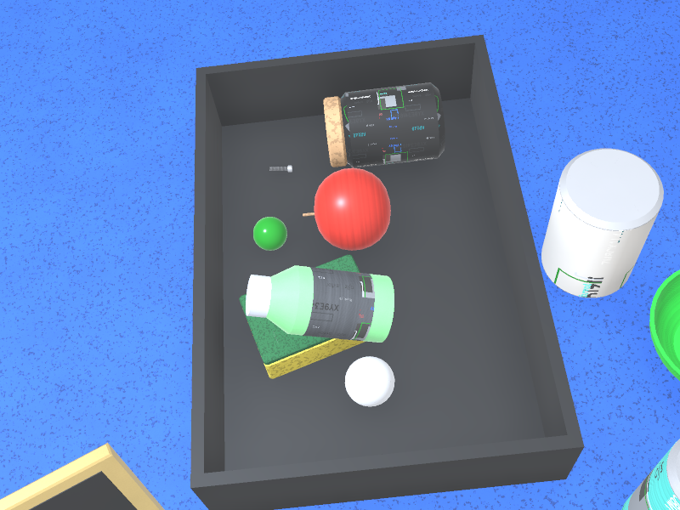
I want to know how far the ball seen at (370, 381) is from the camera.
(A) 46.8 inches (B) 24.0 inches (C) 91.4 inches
B

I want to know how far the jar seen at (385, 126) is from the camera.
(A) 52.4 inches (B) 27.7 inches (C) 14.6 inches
B

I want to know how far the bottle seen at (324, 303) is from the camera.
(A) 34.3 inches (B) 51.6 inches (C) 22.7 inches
C

